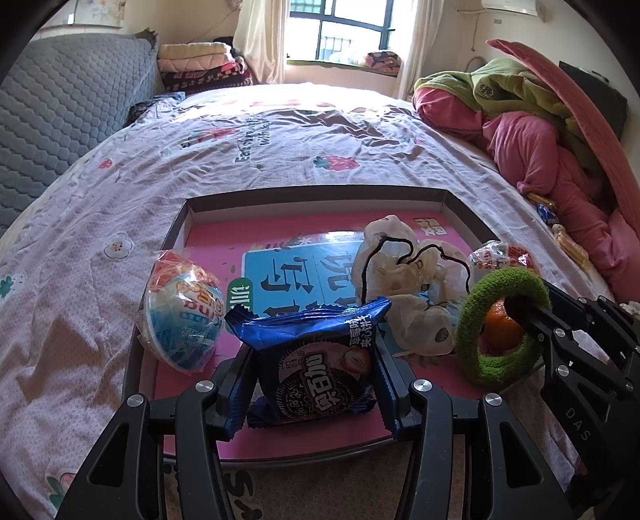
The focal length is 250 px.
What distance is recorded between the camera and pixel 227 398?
70mm

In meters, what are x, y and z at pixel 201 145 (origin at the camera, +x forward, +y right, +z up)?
(0.369, -0.209, 0.235)

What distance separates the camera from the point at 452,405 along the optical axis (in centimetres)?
6.2

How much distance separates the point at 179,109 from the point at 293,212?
773mm

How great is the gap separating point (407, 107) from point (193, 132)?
850mm

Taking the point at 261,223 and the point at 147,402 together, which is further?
the point at 261,223

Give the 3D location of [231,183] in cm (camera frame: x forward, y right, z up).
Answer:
(29.5, -11.1, 12.0)

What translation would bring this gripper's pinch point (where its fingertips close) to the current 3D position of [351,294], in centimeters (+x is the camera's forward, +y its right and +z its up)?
(5.0, 2.6, 2.0)

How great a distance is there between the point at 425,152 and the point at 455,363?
1.491 ft

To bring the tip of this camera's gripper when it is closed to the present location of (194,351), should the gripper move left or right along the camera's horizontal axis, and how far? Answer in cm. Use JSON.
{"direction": "left", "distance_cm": 6.1}

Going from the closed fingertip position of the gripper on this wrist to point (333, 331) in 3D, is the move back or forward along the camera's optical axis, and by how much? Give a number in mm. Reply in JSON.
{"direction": "back", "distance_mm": 40}

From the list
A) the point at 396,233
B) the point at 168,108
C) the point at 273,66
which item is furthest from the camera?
the point at 273,66

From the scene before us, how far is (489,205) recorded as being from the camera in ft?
1.093

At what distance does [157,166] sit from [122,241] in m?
0.194

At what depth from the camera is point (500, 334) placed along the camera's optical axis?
0.133 metres

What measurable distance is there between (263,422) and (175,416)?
0.053m

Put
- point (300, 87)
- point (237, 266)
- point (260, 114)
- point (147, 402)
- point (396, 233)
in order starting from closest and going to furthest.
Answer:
point (147, 402) < point (396, 233) < point (237, 266) < point (260, 114) < point (300, 87)

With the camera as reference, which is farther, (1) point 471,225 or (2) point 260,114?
(2) point 260,114

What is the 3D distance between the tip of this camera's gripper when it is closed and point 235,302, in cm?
7.4

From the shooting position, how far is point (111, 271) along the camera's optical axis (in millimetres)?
172

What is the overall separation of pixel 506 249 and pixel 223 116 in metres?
0.652

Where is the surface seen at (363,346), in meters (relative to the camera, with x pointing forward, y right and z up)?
(0.094, 0.019, -0.029)

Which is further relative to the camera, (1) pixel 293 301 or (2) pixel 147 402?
(1) pixel 293 301

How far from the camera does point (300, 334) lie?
0.089 m

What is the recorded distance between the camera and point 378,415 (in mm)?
121

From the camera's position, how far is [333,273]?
196 mm

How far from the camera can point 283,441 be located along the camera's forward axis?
4.31 inches
